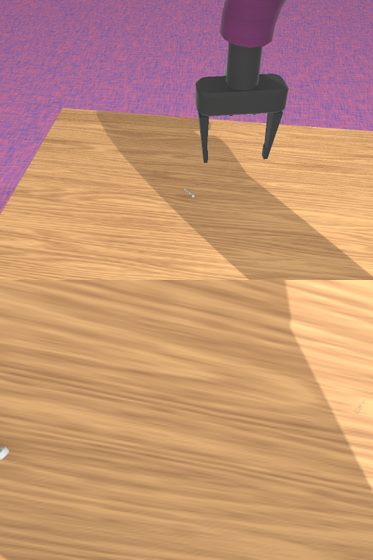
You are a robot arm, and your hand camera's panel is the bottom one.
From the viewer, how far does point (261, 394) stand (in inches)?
6.18

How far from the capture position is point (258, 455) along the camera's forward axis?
6.73 inches

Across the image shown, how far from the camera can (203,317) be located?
14.3 cm

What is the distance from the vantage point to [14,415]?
162 mm

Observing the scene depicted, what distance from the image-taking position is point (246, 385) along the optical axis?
0.510ft

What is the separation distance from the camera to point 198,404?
16.0 centimetres

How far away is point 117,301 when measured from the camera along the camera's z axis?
14.0cm

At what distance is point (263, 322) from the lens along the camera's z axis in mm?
143
